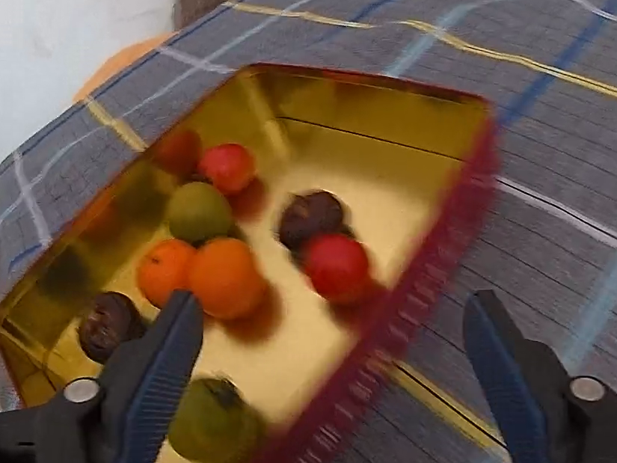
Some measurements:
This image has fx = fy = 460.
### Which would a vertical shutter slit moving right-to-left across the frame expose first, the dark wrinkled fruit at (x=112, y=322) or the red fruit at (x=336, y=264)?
the red fruit

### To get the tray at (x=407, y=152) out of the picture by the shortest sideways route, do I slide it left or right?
right

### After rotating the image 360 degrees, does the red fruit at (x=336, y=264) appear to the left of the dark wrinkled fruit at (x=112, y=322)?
no

